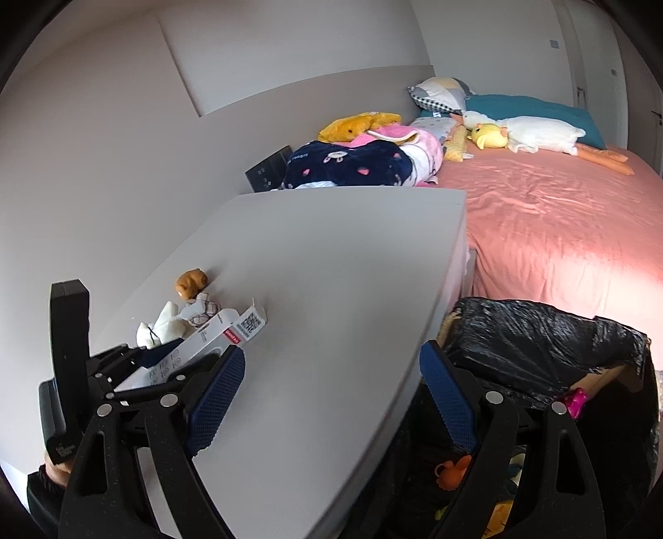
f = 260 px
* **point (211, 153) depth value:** 18.7 in
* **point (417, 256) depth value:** 9.1 in
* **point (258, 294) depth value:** 10.4 in
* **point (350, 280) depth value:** 9.3 in
